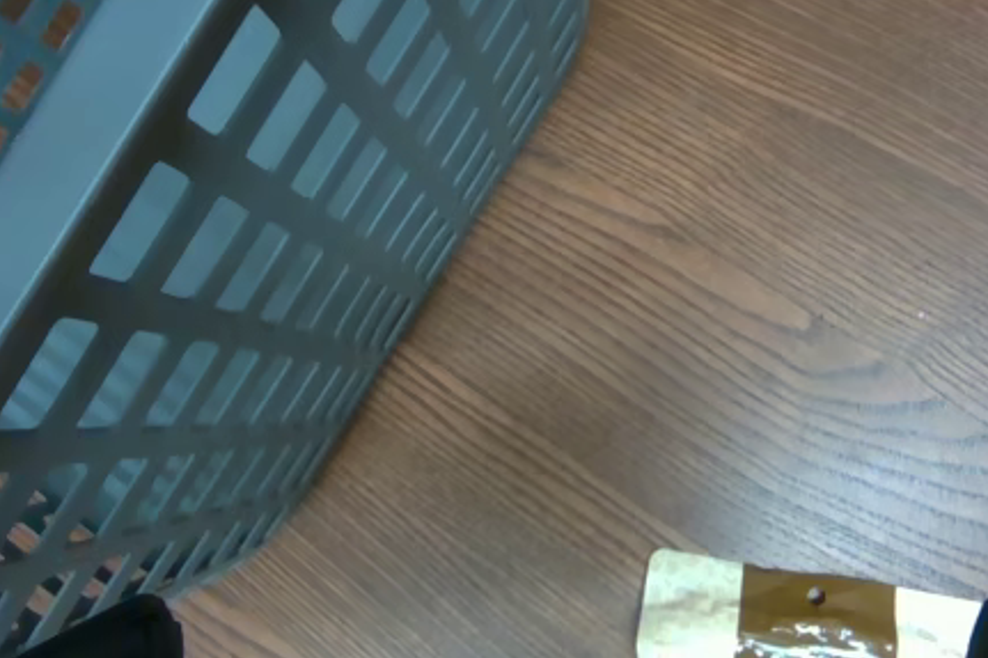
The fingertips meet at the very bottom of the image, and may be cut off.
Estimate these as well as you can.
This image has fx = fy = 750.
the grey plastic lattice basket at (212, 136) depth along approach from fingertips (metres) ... 0.088
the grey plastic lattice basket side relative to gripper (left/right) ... left
